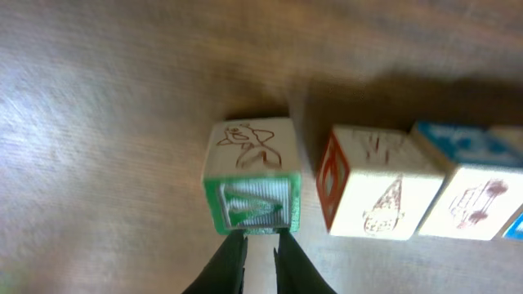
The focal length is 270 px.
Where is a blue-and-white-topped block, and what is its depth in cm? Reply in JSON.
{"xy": [480, 197], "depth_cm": 8.3}
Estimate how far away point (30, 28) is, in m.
0.09
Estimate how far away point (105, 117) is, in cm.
10.4
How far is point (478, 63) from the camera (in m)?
0.09
